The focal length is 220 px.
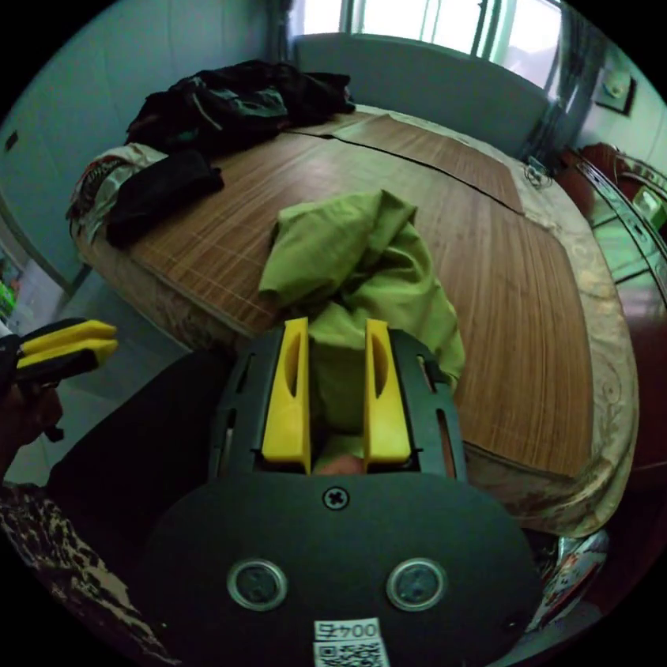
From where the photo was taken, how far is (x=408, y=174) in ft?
1.638

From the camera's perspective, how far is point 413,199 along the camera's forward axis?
441 mm

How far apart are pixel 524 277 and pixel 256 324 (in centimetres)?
53.6

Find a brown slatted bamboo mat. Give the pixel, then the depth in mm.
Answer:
(506, 302), 329 mm

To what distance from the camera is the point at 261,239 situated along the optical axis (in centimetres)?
35.5

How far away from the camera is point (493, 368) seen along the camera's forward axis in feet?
0.889

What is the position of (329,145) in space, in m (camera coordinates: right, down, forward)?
(-0.016, -0.611, 0.566)

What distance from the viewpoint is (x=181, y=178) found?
38.0 cm

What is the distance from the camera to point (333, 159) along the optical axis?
51.5 cm

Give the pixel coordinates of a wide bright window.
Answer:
(427, 5)

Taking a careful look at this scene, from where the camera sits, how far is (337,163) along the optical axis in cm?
50.1

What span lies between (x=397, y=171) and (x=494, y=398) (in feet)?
1.970

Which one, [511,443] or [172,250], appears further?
[172,250]

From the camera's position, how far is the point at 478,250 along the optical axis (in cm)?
38.4

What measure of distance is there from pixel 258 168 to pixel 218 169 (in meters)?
0.121

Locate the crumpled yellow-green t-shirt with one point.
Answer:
(356, 269)

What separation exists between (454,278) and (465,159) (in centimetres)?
75.6

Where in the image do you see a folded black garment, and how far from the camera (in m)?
[162,195], 0.362 m

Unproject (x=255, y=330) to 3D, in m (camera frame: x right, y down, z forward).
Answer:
(-0.101, -0.004, 0.277)

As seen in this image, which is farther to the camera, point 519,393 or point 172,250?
point 172,250
